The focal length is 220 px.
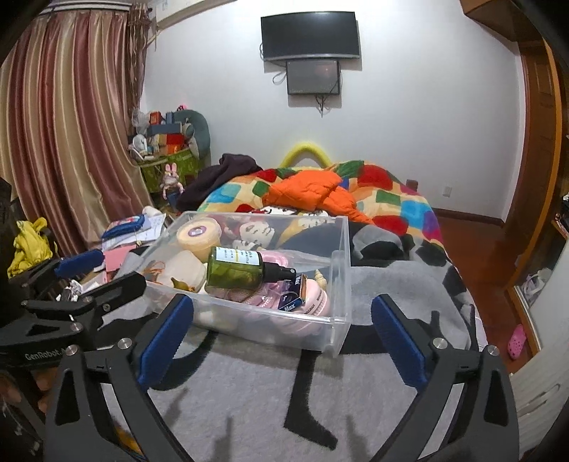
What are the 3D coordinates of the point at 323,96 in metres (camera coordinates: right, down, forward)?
(0.333, -1.080, 1.437)

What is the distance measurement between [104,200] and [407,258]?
6.511 ft

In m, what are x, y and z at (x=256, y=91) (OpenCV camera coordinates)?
(-0.197, -1.189, 1.521)

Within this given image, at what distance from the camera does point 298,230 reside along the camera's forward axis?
0.31 metres

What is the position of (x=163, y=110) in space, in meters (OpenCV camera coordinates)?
(-1.185, -1.271, 1.734)

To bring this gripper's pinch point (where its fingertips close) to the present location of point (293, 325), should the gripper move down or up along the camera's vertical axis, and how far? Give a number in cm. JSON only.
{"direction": "down", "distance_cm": 4.4}

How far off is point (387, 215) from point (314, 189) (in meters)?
0.30

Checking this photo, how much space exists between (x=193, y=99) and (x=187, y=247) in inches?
77.94

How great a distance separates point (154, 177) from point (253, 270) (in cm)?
188.6

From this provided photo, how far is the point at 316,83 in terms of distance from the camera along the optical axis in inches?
52.30

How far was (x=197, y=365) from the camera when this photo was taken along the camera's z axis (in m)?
0.20

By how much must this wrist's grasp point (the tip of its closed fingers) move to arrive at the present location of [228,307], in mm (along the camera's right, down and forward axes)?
(-47, 27, 55)

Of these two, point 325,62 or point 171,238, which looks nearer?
point 171,238

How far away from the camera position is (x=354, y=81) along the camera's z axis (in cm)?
130.0

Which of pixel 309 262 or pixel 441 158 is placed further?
pixel 441 158

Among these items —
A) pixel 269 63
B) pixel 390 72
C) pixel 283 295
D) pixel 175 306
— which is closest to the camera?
pixel 175 306

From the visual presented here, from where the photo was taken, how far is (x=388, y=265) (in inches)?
12.48

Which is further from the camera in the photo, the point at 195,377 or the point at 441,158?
the point at 441,158

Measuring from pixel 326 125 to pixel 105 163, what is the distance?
1.85 m

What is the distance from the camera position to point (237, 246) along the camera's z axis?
354 mm

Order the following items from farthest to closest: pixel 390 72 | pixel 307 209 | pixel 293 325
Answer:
pixel 390 72
pixel 307 209
pixel 293 325

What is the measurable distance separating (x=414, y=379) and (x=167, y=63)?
8.250 feet

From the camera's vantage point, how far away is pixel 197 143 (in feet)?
5.52

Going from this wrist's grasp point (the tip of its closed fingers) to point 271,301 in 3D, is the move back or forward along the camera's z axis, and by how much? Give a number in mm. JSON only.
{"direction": "forward", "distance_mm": 90}

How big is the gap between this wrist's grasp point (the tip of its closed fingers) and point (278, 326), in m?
0.08

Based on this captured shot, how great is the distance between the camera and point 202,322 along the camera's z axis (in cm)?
23.4

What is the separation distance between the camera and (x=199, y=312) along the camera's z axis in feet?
0.75
